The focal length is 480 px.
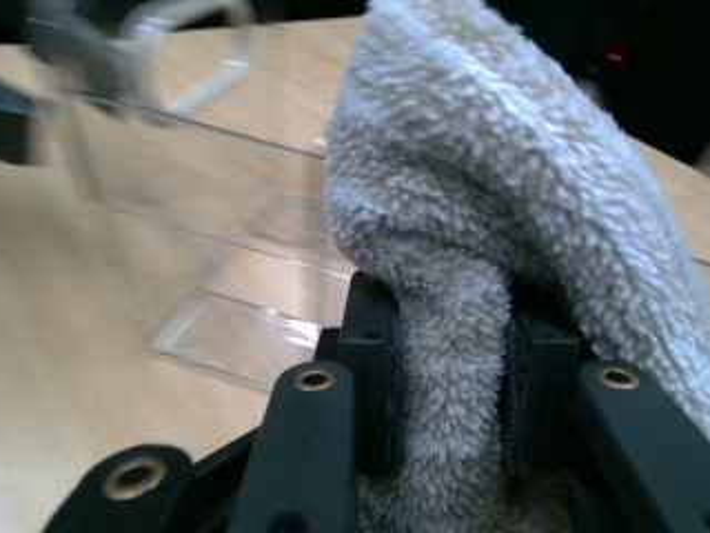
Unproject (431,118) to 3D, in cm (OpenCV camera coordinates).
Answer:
(1.2, -2.3, 7.3)

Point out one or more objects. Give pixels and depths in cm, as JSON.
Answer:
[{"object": "cloth", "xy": [484, 167], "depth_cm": 7.2}]

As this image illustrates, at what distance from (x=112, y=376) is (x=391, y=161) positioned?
0.188 metres

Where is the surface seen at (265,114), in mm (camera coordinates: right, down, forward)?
(-73, -125, 405)

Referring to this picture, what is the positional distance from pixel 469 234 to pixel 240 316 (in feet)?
0.619

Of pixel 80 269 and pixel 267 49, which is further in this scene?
pixel 267 49

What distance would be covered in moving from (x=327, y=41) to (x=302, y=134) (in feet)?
0.736

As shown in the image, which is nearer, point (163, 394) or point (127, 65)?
point (127, 65)

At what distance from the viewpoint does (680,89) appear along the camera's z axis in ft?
4.990

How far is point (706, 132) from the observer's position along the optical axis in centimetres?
153.9

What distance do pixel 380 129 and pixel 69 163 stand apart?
0.315 m

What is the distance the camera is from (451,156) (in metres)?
0.074

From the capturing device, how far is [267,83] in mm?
451

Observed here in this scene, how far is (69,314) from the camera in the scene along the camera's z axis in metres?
0.239

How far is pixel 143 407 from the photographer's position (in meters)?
0.207

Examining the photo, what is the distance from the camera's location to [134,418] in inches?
8.02

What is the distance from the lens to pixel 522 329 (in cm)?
7.4

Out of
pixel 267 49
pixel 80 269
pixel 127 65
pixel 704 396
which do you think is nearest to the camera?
pixel 704 396
